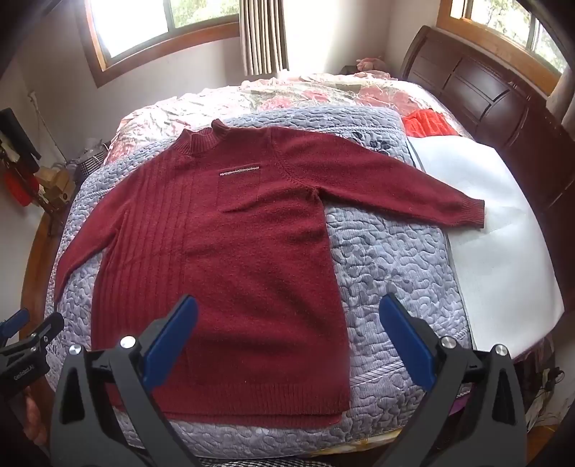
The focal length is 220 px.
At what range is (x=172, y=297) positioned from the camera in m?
0.31

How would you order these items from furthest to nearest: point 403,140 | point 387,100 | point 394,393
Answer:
point 387,100, point 403,140, point 394,393

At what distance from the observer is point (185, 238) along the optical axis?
370 millimetres

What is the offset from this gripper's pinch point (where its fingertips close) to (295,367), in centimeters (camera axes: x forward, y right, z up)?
(14.1, 0.8, -14.8)

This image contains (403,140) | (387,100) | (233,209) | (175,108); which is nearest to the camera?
(233,209)

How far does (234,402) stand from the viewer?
248mm

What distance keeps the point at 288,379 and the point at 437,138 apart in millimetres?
660

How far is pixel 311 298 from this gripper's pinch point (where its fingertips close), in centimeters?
19.1

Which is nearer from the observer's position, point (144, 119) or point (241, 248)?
point (241, 248)

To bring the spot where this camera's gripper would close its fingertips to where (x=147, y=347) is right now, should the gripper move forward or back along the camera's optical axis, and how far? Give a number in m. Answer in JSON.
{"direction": "back", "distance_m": 0.059}

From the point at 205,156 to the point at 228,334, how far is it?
14.61 inches

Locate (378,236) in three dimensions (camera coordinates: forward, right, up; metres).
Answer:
(0.370, 0.159, 0.000)

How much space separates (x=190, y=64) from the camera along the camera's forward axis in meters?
1.25

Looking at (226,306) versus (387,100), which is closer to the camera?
(226,306)

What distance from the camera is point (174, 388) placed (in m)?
0.25

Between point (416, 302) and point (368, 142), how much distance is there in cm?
35.2

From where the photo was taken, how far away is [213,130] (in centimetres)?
45.6

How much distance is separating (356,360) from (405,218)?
0.906 ft

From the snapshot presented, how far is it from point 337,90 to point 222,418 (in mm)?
1404

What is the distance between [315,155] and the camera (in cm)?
42.0

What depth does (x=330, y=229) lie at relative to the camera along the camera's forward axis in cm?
36.9

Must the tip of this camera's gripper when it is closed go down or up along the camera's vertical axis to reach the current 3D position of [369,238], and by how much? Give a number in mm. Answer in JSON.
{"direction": "up", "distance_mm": 32}

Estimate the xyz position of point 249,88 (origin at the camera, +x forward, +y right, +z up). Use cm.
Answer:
(107.8, -23.7, 86.9)

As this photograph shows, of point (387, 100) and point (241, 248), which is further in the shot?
point (387, 100)

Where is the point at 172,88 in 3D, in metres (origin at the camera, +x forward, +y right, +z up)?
(1.383, -1.007, 1.270)

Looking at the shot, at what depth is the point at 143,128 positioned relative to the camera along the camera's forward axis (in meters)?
0.96

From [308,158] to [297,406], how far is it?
43.3 cm
